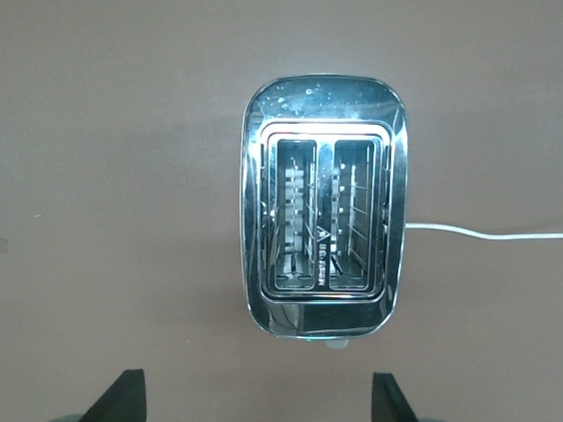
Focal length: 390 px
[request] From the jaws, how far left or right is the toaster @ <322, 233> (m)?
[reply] right: 0.05 m
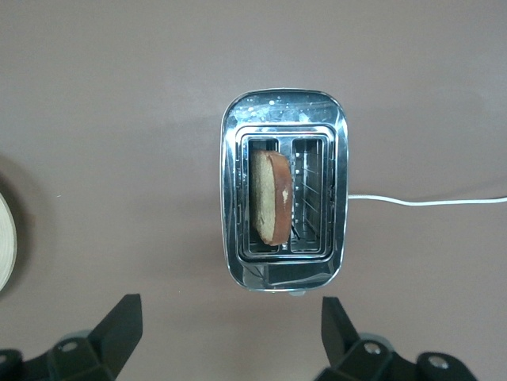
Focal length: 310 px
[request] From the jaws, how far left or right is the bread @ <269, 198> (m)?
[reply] right: 0.03 m
